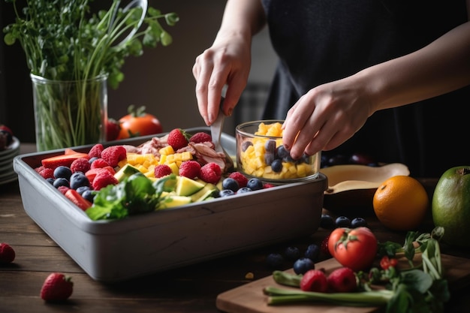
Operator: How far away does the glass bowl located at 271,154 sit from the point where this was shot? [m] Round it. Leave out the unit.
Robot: 1.30
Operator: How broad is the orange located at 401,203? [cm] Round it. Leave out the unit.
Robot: 8
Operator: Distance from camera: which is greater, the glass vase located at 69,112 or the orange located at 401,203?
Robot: glass vase
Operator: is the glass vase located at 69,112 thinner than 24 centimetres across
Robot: yes
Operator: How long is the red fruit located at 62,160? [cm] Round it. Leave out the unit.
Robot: 7
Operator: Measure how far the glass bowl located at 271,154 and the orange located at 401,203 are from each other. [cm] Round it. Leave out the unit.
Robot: 19
